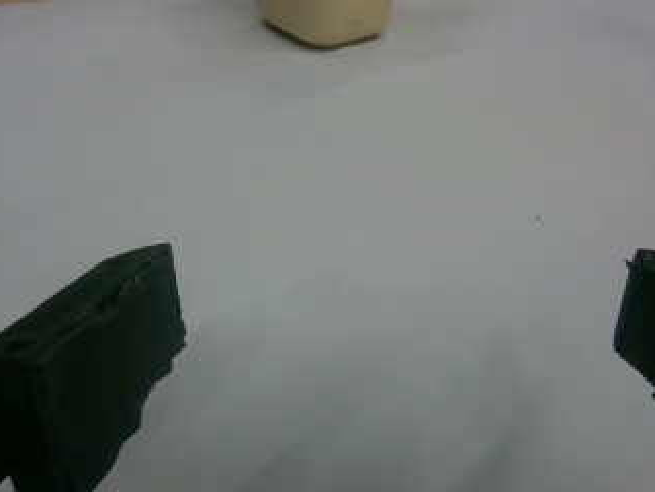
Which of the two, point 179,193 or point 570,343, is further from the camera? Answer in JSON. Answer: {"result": "point 179,193"}
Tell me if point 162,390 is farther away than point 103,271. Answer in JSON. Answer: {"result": true}
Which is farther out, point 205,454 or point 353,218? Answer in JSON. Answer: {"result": "point 353,218"}
